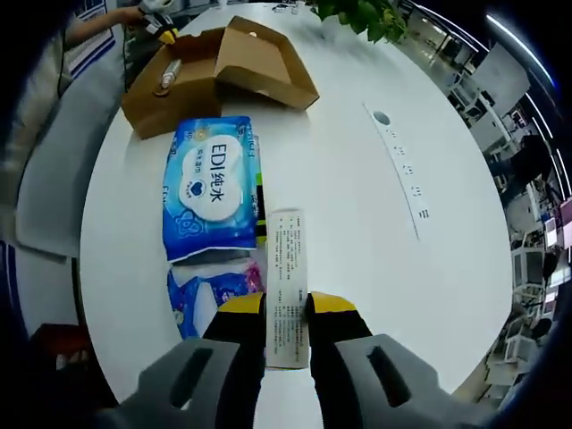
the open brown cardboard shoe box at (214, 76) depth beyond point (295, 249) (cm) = 5.7
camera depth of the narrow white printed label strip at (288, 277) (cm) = 11.7
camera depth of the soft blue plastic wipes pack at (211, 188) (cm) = 19.1
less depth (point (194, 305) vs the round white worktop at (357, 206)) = point (194, 305)
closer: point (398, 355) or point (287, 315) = point (398, 355)
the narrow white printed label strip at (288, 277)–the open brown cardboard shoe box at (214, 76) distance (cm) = 24.7
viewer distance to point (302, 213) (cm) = 14.3
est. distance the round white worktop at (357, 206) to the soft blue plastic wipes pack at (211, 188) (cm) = 18.9
